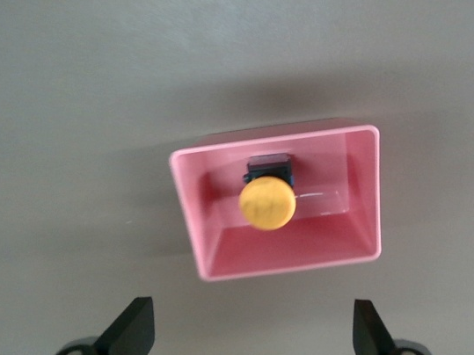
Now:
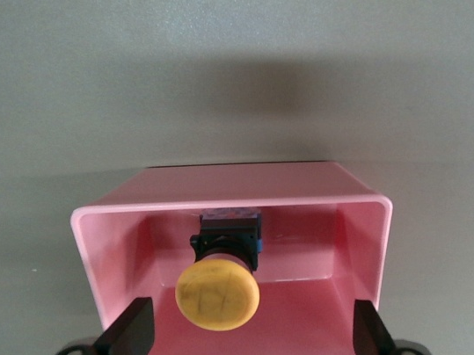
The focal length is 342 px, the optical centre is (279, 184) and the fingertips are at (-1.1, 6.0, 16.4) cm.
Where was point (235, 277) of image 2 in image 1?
[278, 187]
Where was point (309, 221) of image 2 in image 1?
[327, 166]
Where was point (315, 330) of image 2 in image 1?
[337, 242]
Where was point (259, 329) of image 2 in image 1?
[297, 244]
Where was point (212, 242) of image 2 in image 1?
[258, 175]
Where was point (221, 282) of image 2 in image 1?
[269, 191]
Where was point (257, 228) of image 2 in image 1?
[288, 166]
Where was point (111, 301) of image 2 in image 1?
[196, 219]
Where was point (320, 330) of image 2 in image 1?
[341, 242]
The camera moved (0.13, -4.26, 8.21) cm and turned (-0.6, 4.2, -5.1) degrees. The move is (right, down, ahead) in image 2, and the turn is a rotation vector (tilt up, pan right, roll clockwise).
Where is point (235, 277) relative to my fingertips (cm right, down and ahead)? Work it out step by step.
Same point in image 1: (278, 187)
Lens distortion: small
With the camera's turn undone = (278, 187) rotated by (0.6, -4.2, 5.1) degrees = (253, 182)
Disparity in y = 182 − 277 = -95 px
Pixels from centre = 182 − 184 = -2 px
Depth = (focal length × move down − pixels from centre × move ahead) ÷ disparity = (342 × (-4.26) − (-2) × 8.21) ÷ (-95) = (-1456.92 − (-16.42)) ÷ (-95) = -1440.5 ÷ (-95) = 15.2 cm
Right of the camera = (x − centre x) × depth ÷ focal length = (235 − 279) × 15.2 ÷ 342 = -2.0 cm
Down from the camera = (y − centre y) × depth ÷ focal length = (277 − 184) × 15.2 ÷ 342 = 4.1 cm
Offset = (right, down, depth) − fingertips = (-2.0, 4.1, 15.2) − (-1.1, 6.0, 16.4) = (-0.9, -1.9, -1.2) cm
Would the fingertips close on that exact spot? no
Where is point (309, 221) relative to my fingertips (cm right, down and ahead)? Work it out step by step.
Same point in image 1: (327, 166)
Lens distortion: small
With the camera's turn undone = (327, 166) rotated by (0.6, -4.2, 5.1) degrees = (303, 166)
Disparity in y = 166 − 221 = -55 px
Pixels from centre = 166 − 184 = -18 px
Depth = (focal length × move down − pixels from centre × move ahead) ÷ disparity = (342 × (-4.26) − (-18) × 8.21) ÷ (-55) = (-1456.92 − (-147.78)) ÷ (-55) = -1309.14 ÷ (-55) = 23.8 cm
Right of the camera = (x − centre x) × depth ÷ focal length = (309 − 279) × 23.8 ÷ 342 = 2.1 cm
Down from the camera = (y − centre y) × depth ÷ focal length = (221 − 184) × 23.8 ÷ 342 = 2.6 cm
Offset = (right, down, depth) − fingertips = (2.1, 2.6, 23.8) − (-1.1, 6.0, 16.4) = (3.2, -3.4, 7.4) cm
Would the fingertips close on that exact spot? no
